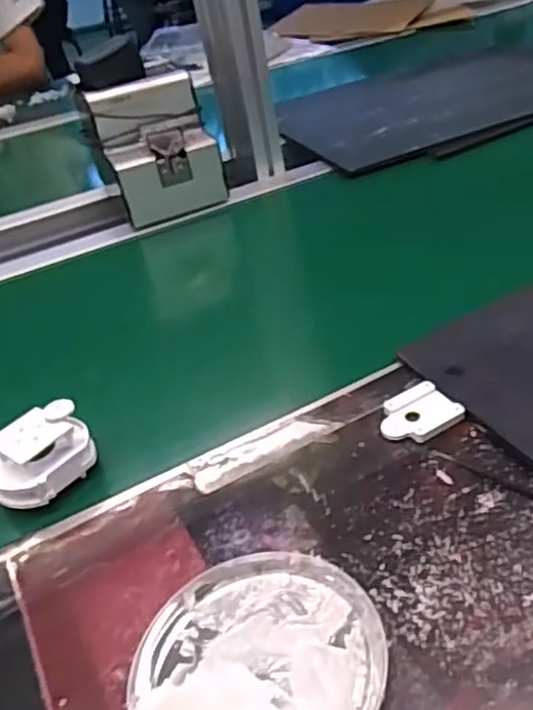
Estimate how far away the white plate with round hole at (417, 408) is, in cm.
48.6
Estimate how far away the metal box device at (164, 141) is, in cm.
80.3
